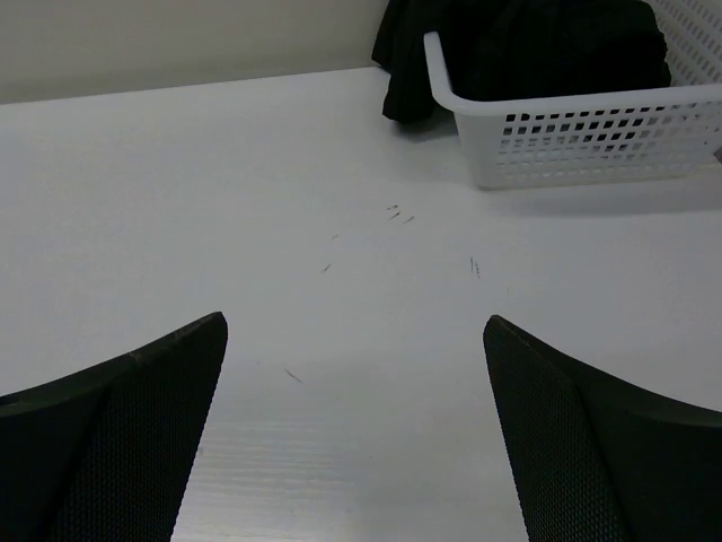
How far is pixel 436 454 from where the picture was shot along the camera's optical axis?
0.834ft

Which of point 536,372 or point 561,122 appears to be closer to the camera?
point 536,372

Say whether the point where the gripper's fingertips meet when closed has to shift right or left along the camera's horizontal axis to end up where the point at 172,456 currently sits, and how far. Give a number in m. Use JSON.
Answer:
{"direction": "left", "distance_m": 0.044}

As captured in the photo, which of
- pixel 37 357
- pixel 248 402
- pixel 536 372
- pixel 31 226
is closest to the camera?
pixel 536 372

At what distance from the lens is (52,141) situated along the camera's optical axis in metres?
0.537

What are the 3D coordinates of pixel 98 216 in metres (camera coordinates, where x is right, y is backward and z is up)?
(-0.267, -0.429, 0.050)

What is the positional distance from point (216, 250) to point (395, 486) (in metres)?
0.243

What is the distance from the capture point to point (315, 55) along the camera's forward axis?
0.620 meters

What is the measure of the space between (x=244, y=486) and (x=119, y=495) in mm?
185

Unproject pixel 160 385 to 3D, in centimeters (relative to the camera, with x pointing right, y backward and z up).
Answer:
(-5.0, -10.4, -2.8)

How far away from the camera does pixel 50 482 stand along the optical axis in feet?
0.227

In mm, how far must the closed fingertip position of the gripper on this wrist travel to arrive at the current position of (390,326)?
167

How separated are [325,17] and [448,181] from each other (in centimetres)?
32.9

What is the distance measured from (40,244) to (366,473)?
0.374 meters

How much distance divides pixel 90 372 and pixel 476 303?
0.860ft

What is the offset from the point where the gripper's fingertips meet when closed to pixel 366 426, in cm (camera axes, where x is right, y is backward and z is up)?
(0.3, -12.0, -7.7)

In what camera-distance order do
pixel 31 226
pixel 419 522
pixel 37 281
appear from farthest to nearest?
pixel 31 226 > pixel 37 281 > pixel 419 522

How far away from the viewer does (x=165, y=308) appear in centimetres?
34.5

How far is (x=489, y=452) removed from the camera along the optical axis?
0.825ft

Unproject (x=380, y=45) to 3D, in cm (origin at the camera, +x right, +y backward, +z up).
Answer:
(1.2, -56.9, 28.7)

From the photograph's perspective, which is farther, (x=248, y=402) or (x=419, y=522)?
(x=248, y=402)

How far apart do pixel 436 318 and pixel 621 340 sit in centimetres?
12.1

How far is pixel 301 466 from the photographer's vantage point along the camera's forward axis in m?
0.257

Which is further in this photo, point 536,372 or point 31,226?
point 31,226

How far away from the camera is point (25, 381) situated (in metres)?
0.314

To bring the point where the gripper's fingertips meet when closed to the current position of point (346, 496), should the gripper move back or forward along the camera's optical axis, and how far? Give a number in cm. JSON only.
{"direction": "forward", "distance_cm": 9.6}

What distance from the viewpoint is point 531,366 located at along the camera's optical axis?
0.105 metres
